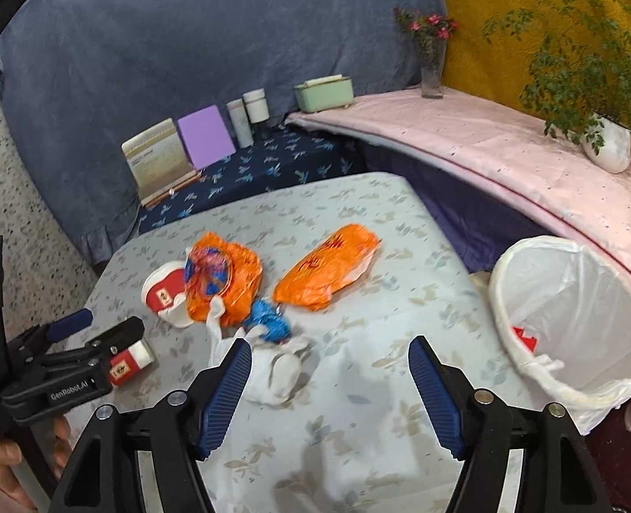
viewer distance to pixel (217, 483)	16.6 cm.
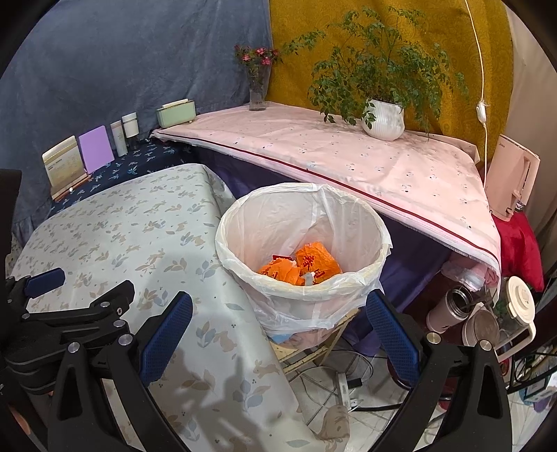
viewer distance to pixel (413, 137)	70.8 cm.
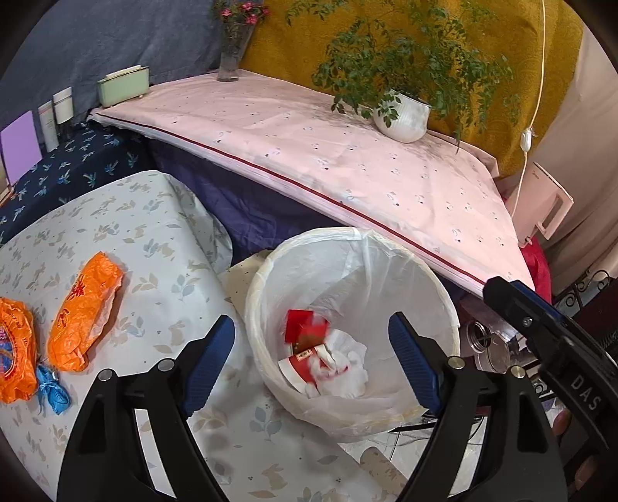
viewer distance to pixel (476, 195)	49.4 cm.
